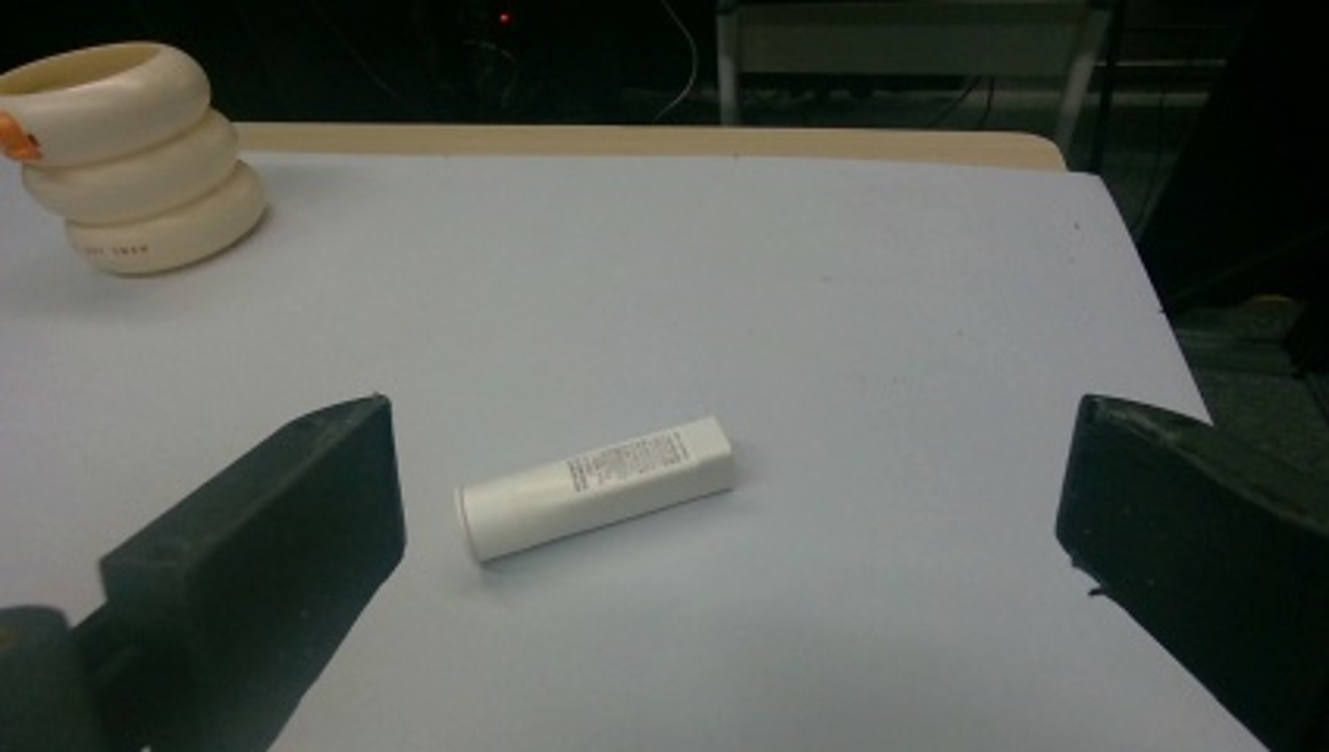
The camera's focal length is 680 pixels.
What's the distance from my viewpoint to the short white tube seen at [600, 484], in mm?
It's roughly 211 millimetres from the lens.
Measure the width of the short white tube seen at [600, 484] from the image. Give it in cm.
2.4 centimetres, roughly.
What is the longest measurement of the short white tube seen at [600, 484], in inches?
3.4 inches end to end.
